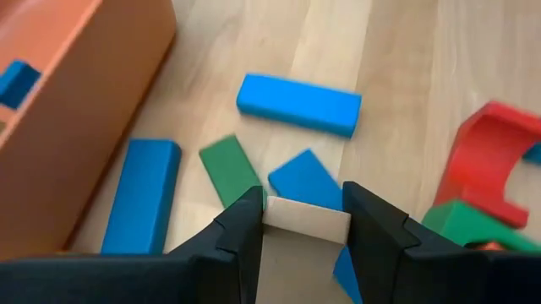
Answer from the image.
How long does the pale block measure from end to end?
Probably 1.1 inches.
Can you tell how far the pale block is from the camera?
Depth: 3.6 inches.
